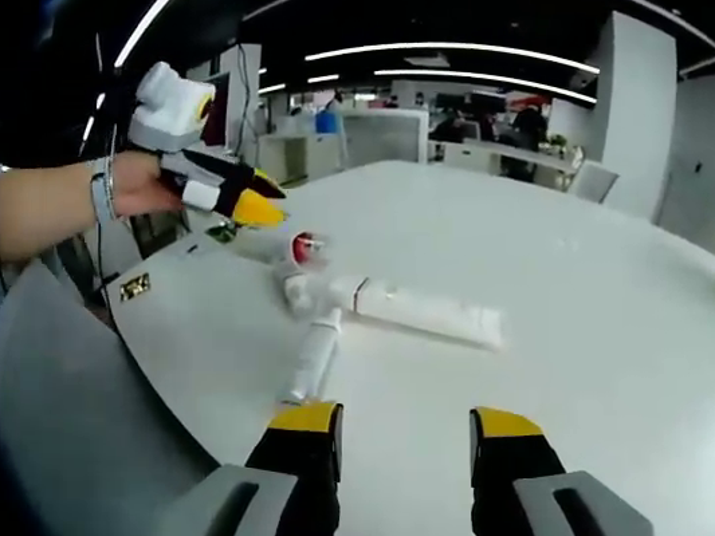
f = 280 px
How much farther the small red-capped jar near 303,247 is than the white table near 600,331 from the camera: 5.9 inches.
